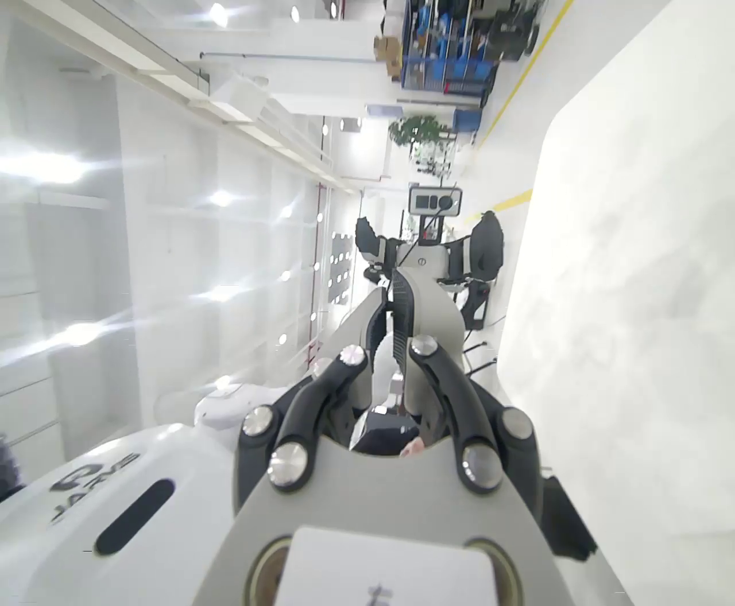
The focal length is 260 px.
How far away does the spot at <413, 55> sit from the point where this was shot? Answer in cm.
417 centimetres or so.
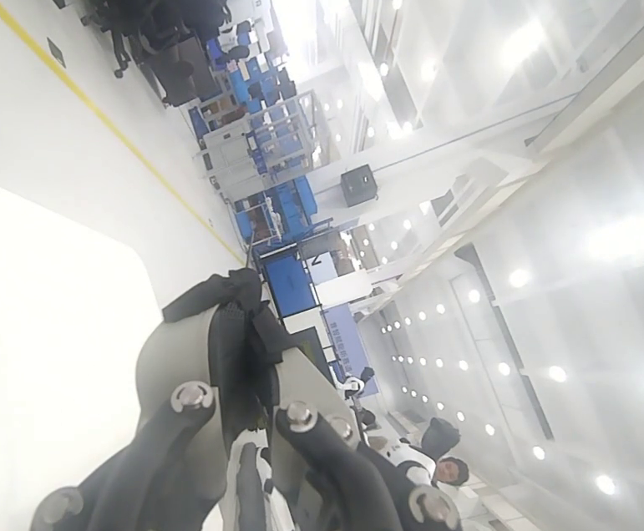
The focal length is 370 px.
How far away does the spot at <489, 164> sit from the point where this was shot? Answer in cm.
545 centimetres or so.
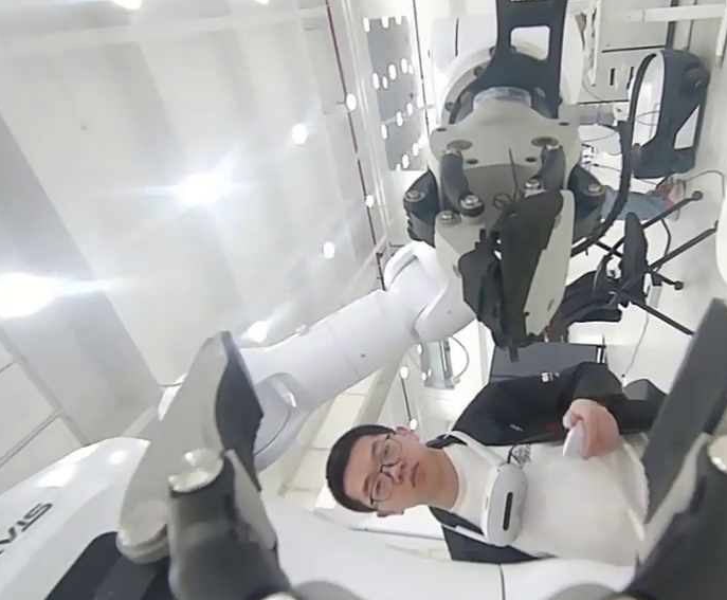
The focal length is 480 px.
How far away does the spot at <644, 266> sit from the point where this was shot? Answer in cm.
226 centimetres or so.
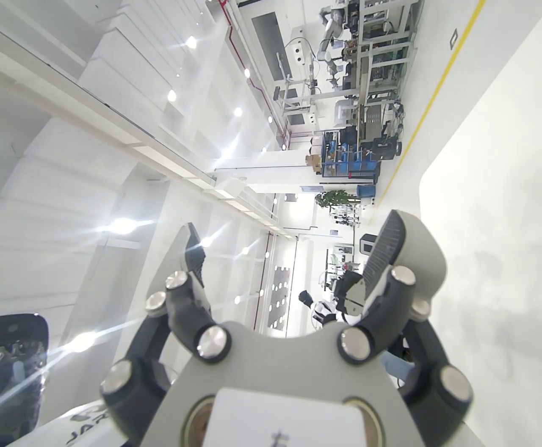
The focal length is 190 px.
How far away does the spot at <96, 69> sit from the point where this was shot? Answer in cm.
309 centimetres or so.
